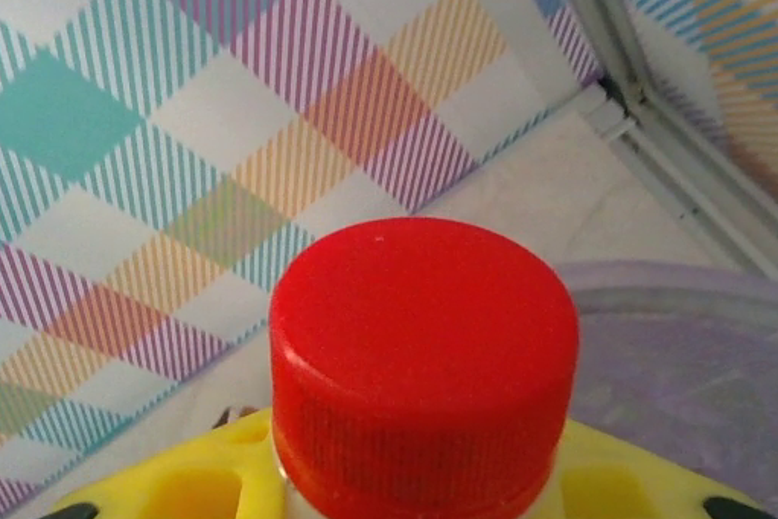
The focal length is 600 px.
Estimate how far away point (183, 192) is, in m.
0.532
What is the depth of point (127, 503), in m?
0.064
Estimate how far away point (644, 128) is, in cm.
55.1
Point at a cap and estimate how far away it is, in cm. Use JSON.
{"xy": [422, 335], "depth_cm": 5.7}
